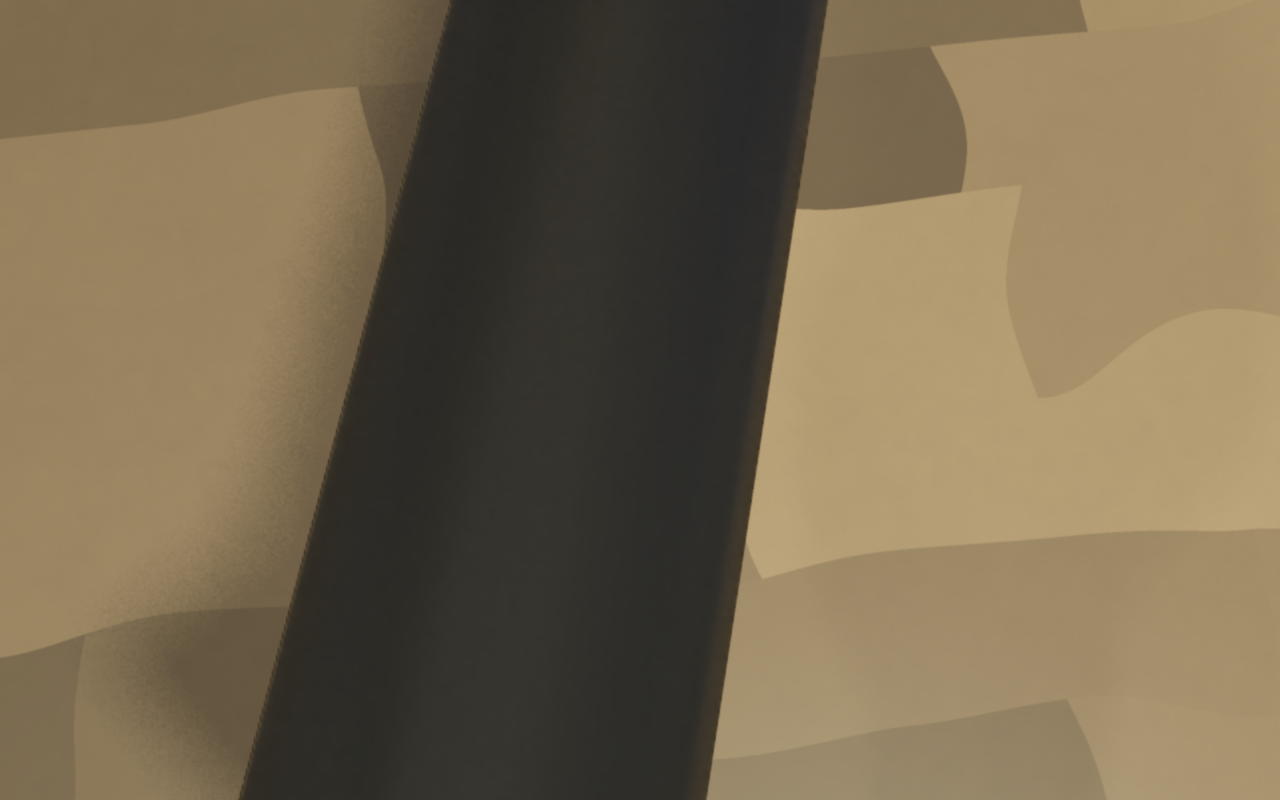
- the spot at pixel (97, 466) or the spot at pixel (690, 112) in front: The spot at pixel (690, 112)
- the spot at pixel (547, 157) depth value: 212 mm
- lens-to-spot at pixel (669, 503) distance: 198 mm
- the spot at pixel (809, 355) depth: 474 mm
